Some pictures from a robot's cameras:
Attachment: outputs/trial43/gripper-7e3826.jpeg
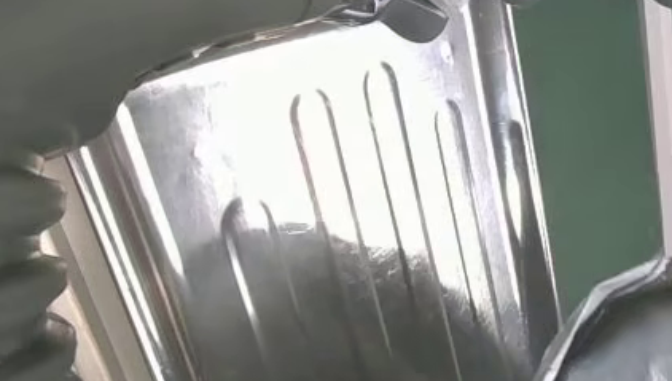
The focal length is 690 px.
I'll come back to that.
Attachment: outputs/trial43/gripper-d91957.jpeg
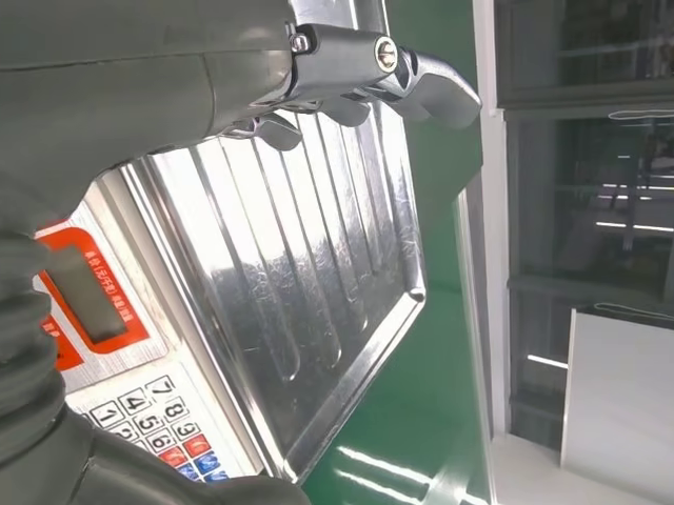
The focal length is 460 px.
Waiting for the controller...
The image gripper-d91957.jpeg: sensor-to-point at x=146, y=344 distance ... 0.21 m
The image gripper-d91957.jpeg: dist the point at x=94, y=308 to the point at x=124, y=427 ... 0.07 m
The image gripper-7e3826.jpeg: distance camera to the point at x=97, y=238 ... 0.20 m
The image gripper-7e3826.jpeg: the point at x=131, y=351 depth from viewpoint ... 0.20 m
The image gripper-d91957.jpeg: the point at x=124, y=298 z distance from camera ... 0.19 m
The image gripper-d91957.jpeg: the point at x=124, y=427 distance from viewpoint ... 0.22 m
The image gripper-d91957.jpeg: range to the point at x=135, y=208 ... 0.19 m
